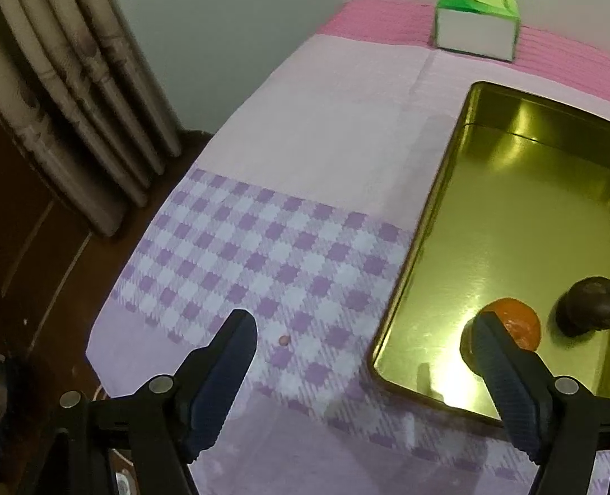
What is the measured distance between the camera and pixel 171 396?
0.074m

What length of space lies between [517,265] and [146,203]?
1090mm

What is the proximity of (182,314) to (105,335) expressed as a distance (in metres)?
0.078

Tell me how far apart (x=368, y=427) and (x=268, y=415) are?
0.059 metres

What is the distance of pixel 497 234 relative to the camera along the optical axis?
20.8 centimetres

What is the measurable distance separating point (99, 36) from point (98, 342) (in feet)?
2.804

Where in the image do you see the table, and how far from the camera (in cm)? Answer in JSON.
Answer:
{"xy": [293, 156], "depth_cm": 28.1}

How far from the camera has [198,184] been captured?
291 mm

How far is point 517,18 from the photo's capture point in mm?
251

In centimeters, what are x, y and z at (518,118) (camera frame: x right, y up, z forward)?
(17.2, 10.5, 22.8)

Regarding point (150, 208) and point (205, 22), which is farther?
point (150, 208)

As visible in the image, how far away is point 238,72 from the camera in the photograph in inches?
28.19

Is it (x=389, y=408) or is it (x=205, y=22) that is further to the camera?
(x=205, y=22)

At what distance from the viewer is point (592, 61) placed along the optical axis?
28.0cm

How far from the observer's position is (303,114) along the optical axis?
12.10 inches

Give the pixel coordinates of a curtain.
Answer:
[42, 29]

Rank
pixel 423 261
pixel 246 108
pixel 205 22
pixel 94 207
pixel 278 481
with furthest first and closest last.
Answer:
1. pixel 94 207
2. pixel 205 22
3. pixel 246 108
4. pixel 423 261
5. pixel 278 481

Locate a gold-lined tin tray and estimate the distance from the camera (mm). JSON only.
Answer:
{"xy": [574, 156], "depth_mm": 222}

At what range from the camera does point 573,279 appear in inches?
7.02

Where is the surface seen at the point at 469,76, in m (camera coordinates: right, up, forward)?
(0.166, 0.177, 0.295)
